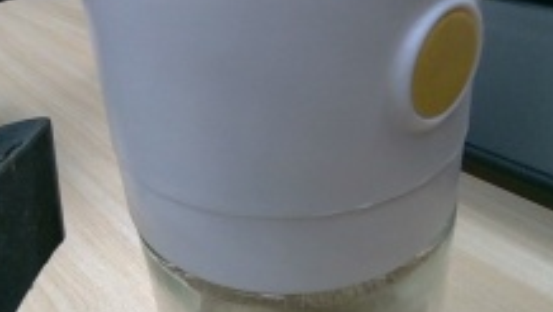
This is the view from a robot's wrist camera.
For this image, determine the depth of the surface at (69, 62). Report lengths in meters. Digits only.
0.376
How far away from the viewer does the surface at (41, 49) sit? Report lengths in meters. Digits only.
0.400
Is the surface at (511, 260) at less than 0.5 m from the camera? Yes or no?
Yes
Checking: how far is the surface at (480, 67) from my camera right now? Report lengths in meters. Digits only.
0.305
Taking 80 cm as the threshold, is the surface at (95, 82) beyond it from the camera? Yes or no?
No
